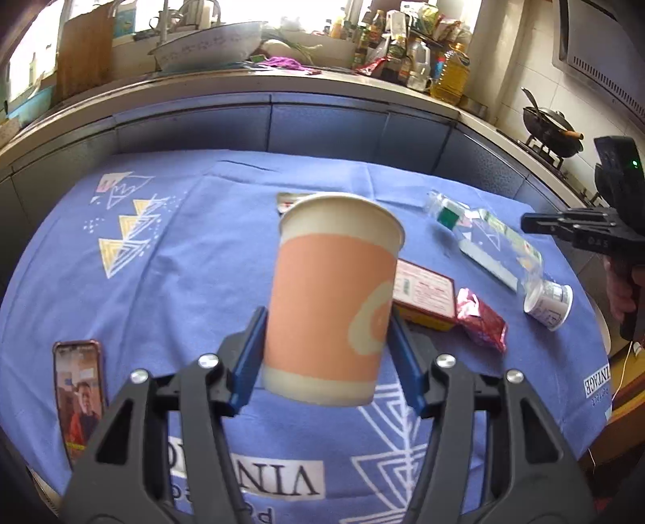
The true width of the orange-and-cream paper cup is 2 inches.
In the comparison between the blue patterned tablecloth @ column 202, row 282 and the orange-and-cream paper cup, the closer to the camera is the orange-and-cream paper cup.
